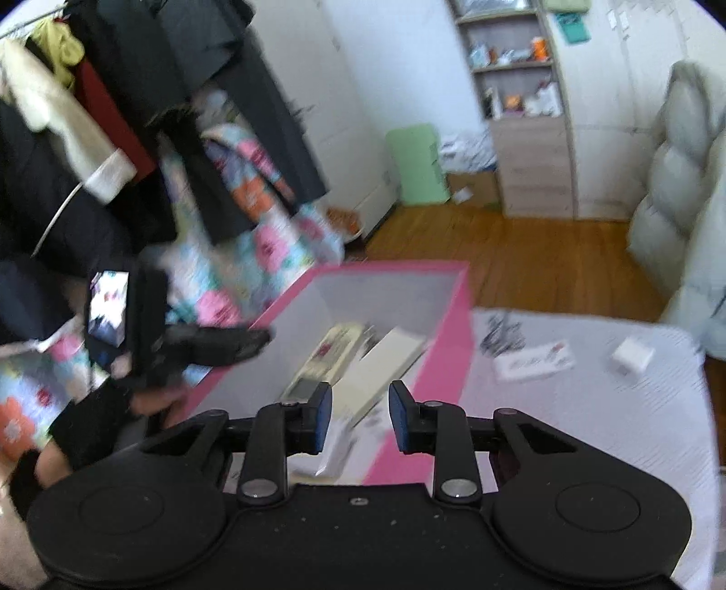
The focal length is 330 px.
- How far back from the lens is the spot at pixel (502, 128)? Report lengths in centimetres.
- Roughly 155.0 centimetres
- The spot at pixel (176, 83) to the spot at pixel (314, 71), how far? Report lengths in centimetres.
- Roughly 128.3 centimetres
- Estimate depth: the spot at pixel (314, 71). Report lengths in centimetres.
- Roughly 165.2 centimetres
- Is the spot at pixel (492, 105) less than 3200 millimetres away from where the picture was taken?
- Yes
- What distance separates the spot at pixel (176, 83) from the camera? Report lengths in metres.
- Roughly 0.695 metres
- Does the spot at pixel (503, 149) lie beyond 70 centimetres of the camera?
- Yes
